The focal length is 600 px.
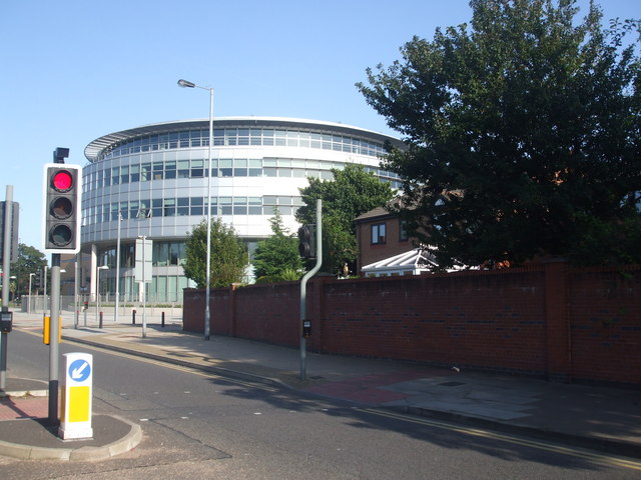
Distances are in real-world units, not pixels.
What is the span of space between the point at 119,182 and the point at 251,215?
53.2 feet

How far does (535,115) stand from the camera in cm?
1406

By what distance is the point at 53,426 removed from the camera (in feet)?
27.0

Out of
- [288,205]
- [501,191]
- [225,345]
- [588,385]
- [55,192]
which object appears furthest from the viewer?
[288,205]

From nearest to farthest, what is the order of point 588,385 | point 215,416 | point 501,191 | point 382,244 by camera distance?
1. point 215,416
2. point 588,385
3. point 501,191
4. point 382,244

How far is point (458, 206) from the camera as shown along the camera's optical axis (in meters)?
15.9

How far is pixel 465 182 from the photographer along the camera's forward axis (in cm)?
1441

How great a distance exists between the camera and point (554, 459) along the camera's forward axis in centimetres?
739

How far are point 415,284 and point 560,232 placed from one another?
13.6ft

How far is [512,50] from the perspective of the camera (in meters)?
15.5

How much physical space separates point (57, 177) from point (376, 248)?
32.9 m

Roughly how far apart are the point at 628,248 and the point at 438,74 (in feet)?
24.6

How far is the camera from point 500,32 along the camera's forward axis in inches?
630

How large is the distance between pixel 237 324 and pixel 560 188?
16951 mm

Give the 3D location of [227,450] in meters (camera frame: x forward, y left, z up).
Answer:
(7.66, 1.18, -2.68)

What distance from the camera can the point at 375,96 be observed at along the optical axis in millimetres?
17953

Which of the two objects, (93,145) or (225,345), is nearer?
(225,345)

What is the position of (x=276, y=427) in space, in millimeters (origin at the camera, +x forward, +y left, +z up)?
(9141, 662, -2853)

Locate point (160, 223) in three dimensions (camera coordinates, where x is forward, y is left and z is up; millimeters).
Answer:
(63625, 16896, 1748)

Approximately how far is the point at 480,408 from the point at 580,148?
721 cm

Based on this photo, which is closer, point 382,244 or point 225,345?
point 225,345

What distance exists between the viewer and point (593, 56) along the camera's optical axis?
1505 cm

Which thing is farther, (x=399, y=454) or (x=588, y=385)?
(x=588, y=385)
